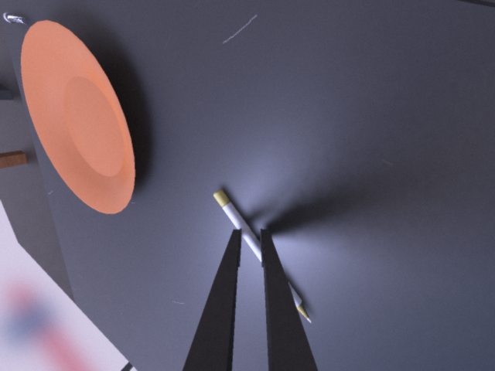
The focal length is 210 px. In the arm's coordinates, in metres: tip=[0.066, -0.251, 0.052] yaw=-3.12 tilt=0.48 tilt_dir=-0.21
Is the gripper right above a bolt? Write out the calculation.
Bolt: at (13, 18)
Where the gripper would land: (254, 228)
Offset right in the picture ≈ -0.300 m
Offset up in the picture ≈ 0.189 m
Picture right, in the arm's axes = (cos(yaw), sin(yaw)) = (cos(-3.12), sin(-3.12)) = (-1.000, -0.022)
Picture up, in the arm's axes = (-sin(yaw), cos(yaw)) = (0.022, -1.000)
Move = offset right × picture right + offset up × picture up = -0.300 × (-1.000, -0.022) + 0.189 × (0.022, -1.000) = (0.304, -0.182) m
Goal = tip + move = (0.066, -0.251) + (0.304, -0.182) = (0.370, -0.433) m
Length of the move = √(0.304² + (-0.182)²) = 0.354 m
Lined up (within 0.02 m)? 0.354 ≥ 0.02, so no
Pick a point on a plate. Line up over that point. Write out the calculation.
Plate: at (77, 117)
Where the gripper would land: (254, 228)
Offset right in the picture ≈ -0.233 m
Offset up in the picture ≈ 0.085 m
Picture right, in the arm's axes = (cos(yaw), sin(yaw)) = (cos(-3.12), sin(-3.12)) = (-1.000, -0.022)
Picture up, in the arm's axes = (-sin(yaw), cos(yaw)) = (0.022, -1.000)
Move = offset right × picture right + offset up × picture up = -0.233 × (-1.000, -0.022) + 0.085 × (0.022, -1.000) = (0.235, -0.080) m
Goal = tip + move = (0.066, -0.251) + (0.235, -0.080) = (0.301, -0.331) m
Length of the move = √(0.235² + (-0.080)²) = 0.248 m
Lined up before moving (within 0.02 m)? 0.248 ≥ 0.02, so no
